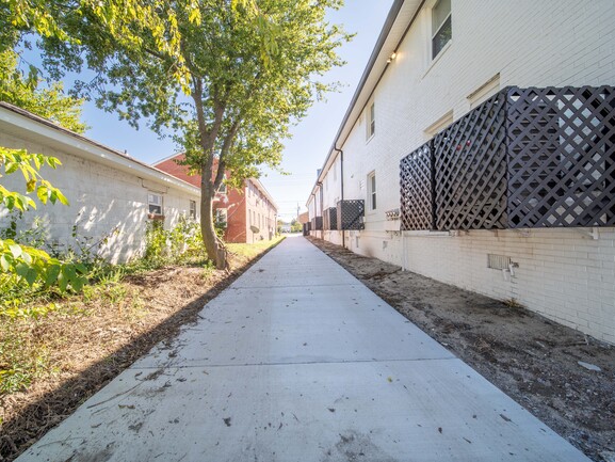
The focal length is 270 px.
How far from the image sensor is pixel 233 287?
5.46 meters

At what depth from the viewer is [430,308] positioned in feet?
13.1

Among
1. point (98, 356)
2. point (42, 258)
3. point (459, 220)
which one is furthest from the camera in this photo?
point (459, 220)

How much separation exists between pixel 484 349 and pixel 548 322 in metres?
1.19

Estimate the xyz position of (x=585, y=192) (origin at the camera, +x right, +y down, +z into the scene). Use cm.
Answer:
(265, -37, 277)

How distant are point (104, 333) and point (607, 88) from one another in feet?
18.5

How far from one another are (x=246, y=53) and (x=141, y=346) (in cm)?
618

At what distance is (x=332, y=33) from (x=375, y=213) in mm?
5325

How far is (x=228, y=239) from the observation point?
1813cm

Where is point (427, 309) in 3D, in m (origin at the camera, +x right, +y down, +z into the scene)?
(1.68, 1.11, 3.96)

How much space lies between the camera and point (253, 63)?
6.30m

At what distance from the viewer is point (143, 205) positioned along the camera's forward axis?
8.09 meters

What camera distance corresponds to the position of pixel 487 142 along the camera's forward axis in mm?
3231

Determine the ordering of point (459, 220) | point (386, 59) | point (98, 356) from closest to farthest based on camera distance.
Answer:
point (98, 356) → point (459, 220) → point (386, 59)

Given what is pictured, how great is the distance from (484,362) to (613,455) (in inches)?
37.6

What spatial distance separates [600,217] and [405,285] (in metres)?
3.12

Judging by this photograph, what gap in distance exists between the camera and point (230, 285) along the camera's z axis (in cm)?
567

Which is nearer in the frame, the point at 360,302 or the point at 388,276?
the point at 360,302

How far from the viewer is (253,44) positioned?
19.4ft

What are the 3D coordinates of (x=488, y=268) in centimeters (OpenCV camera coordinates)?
(274, 57, 433)

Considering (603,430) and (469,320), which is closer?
(603,430)

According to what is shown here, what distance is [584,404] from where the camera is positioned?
1.94 meters
